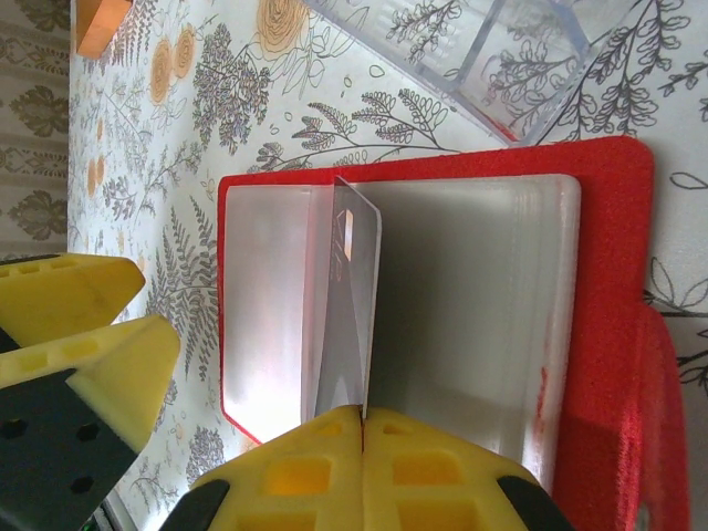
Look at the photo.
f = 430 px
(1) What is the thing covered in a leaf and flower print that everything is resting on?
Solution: A patterned tablecloth
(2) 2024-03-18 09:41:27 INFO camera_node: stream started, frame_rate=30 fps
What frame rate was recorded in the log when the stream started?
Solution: The log recorded a frame rate of 30 fps.
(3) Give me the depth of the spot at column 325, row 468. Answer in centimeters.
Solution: 7.0cm
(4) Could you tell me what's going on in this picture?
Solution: Yellow gripper fingers hold a thin clear plastic sheet upright over a whitish plastic piece on a red mat, on a table with a botanical print.
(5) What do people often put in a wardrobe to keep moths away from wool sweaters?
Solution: Cedar blocks or lavender sachets
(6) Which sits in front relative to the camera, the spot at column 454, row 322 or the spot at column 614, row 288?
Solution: The spot at column 614, row 288
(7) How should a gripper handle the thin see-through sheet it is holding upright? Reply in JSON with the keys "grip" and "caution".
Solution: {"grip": "Pinch the edge gently between the fingertips", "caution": "Avoid squeezing hard or bending it, as it could crack or scratch"}
